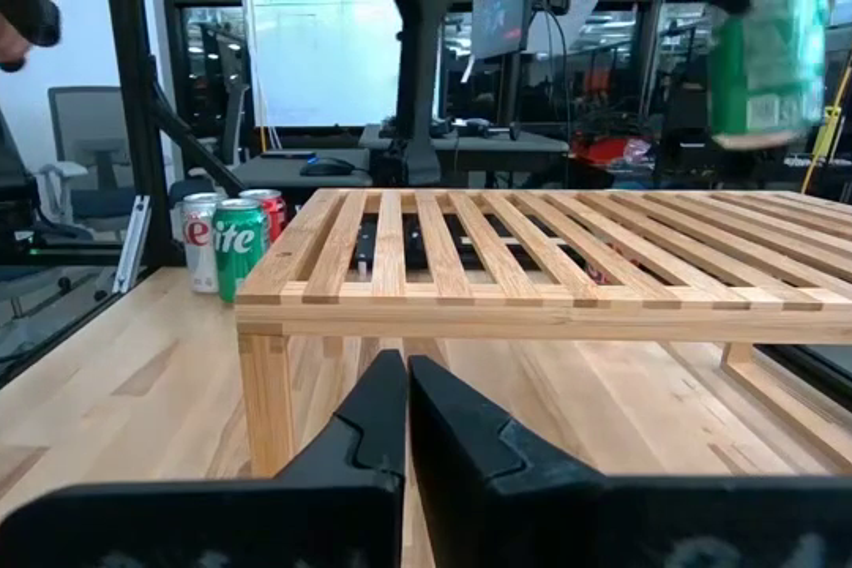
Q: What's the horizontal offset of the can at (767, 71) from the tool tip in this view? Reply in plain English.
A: Something like 26.1 cm right.
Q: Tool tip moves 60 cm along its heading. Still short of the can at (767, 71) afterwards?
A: No.
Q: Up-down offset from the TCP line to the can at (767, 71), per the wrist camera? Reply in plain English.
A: Just 7.0 cm up.
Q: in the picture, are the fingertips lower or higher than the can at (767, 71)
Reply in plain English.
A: The fingertips are lower in the picture.
